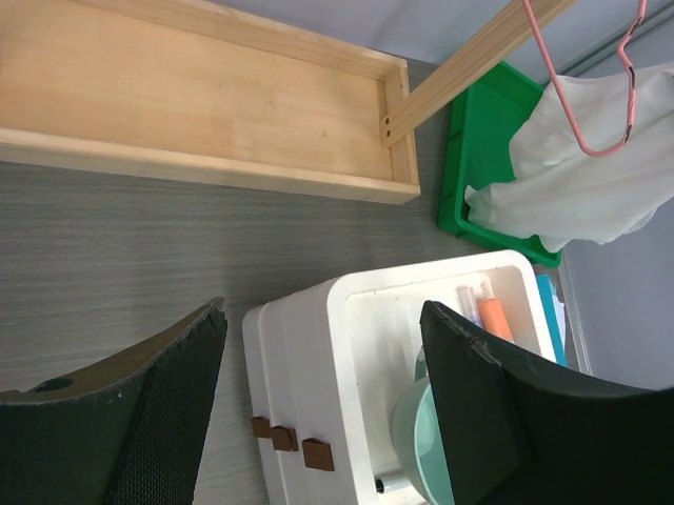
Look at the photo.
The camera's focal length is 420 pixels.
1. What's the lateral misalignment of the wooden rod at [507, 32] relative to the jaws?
Right by 19.4 centimetres
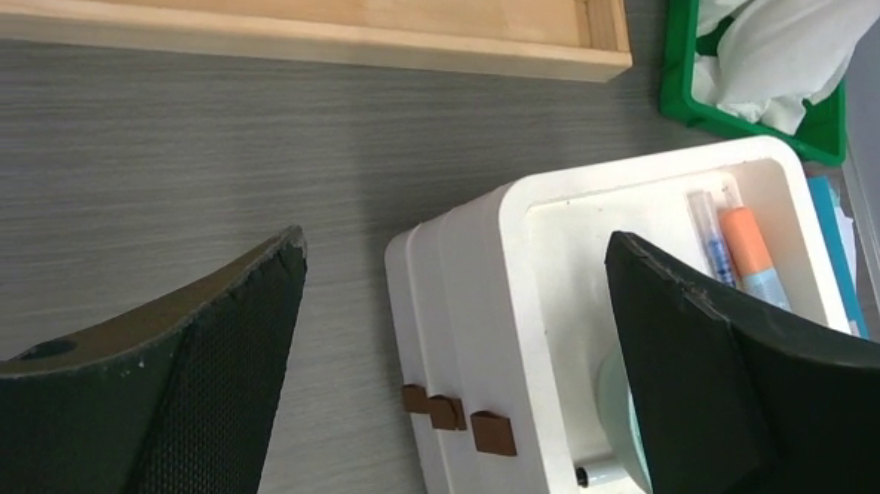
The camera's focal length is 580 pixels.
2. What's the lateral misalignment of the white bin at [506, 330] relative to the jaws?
Right by 2.0 centimetres
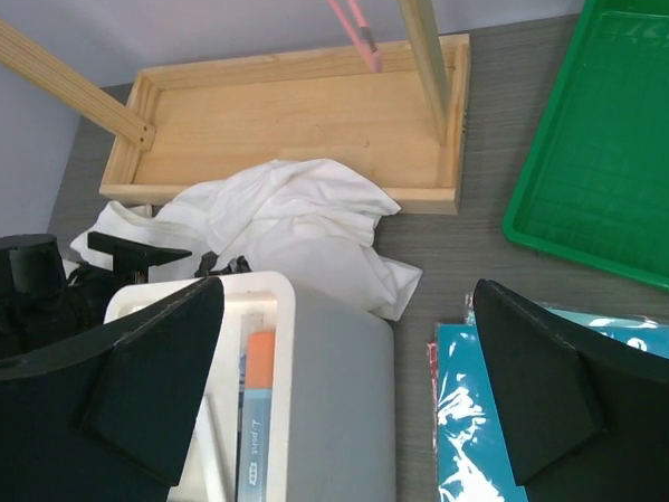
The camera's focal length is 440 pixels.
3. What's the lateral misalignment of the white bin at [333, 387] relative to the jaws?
Left by 1.3 centimetres
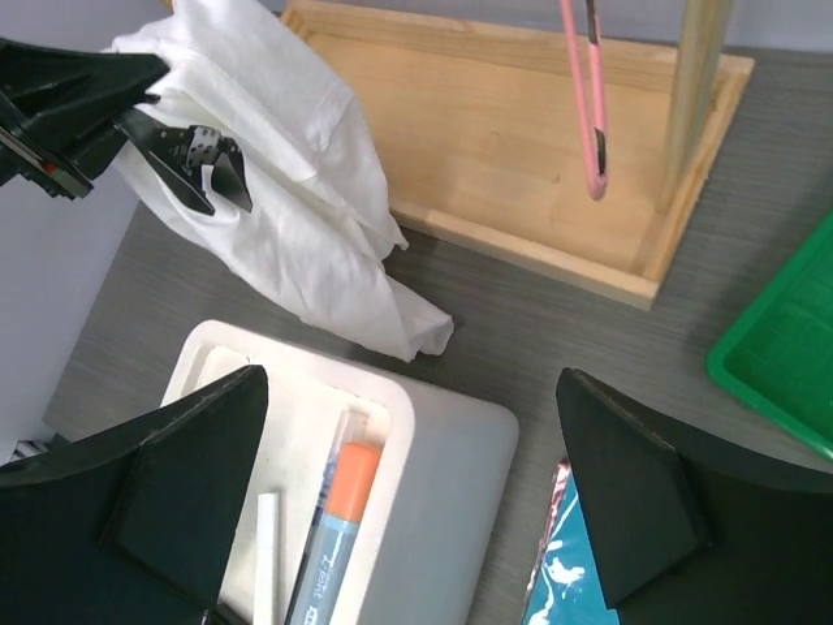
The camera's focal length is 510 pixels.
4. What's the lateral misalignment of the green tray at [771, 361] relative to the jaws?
Right by 30.6 centimetres
